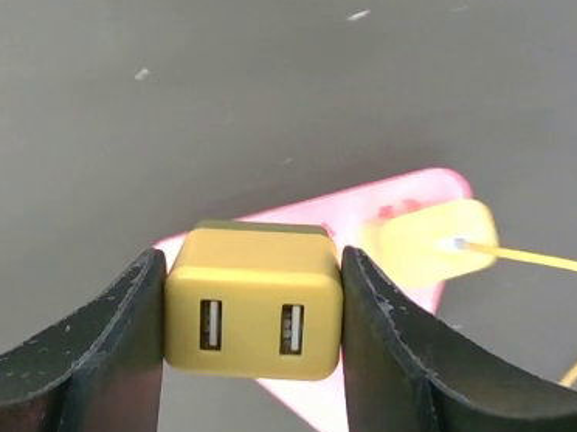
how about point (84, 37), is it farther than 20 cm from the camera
Yes

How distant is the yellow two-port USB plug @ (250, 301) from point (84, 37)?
About 19.1 cm

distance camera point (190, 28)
About 27.7 cm

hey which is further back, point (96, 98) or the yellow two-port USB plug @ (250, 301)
Point (96, 98)

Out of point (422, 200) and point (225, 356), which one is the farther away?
Point (422, 200)

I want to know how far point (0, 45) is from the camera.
About 26.6 cm

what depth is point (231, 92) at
About 28.5 cm

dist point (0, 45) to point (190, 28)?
About 8.6 cm

